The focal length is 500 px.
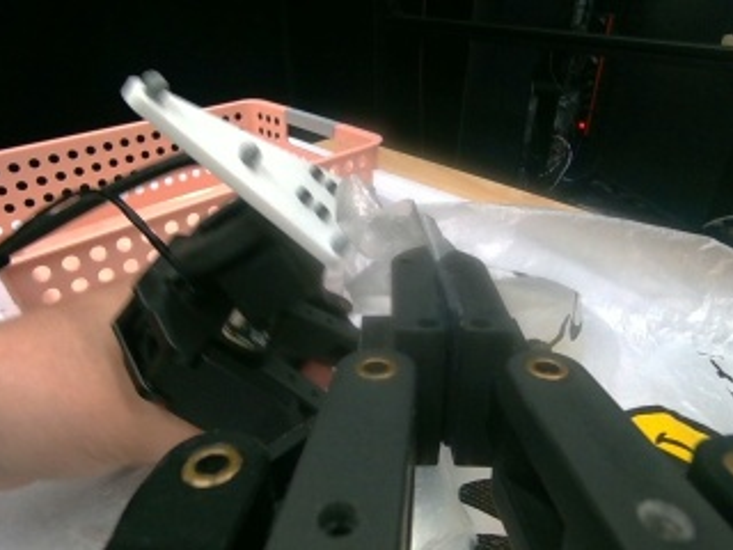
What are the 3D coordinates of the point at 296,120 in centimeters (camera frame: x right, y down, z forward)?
(-6.7, -15.1, 48.9)

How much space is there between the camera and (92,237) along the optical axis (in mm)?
289

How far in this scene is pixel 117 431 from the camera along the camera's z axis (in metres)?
0.188

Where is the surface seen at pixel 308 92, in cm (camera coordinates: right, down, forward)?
(-15.6, -49.5, 136.1)

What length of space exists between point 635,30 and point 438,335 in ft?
6.927

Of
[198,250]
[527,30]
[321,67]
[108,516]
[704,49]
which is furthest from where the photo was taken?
[321,67]

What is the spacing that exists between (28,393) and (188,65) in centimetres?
106.4

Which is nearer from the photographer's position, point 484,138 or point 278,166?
point 278,166

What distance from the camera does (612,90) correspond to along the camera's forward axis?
175.8cm

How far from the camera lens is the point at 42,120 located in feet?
3.062

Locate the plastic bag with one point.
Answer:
(640, 276)

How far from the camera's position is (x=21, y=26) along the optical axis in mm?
851

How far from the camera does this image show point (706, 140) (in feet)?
4.828

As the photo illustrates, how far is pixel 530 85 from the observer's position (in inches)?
66.48

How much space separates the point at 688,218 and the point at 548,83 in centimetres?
68.6

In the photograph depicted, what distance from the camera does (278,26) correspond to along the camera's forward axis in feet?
4.055

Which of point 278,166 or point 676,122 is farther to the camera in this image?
point 676,122

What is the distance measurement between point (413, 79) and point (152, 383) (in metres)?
1.454
